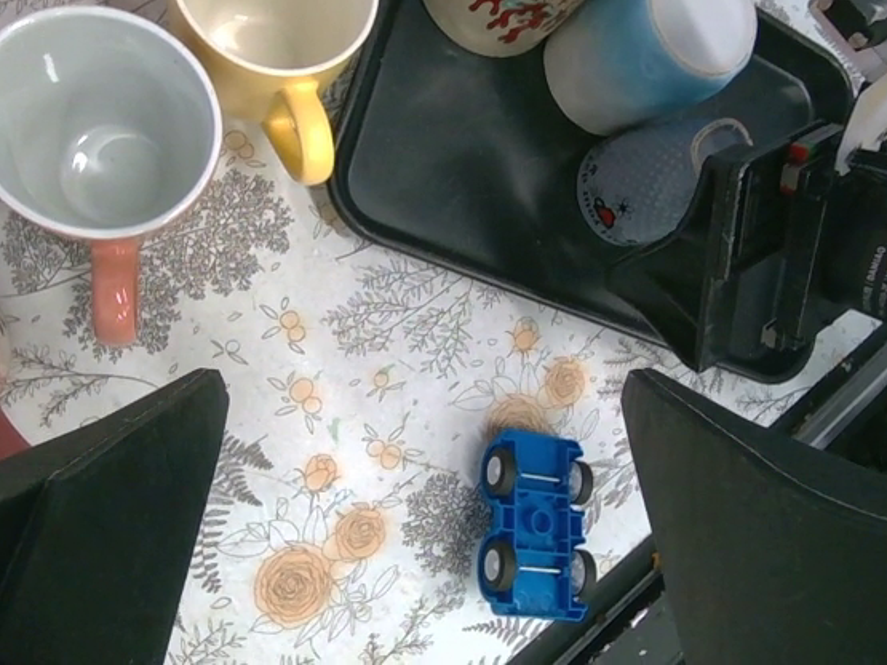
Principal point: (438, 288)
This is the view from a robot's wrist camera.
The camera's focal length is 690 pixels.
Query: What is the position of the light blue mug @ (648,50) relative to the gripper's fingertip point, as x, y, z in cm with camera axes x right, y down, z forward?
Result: 10.9, -14.0, 20.0
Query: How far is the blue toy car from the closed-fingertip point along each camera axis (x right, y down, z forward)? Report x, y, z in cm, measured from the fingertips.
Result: 5.4, 12.8, 21.1
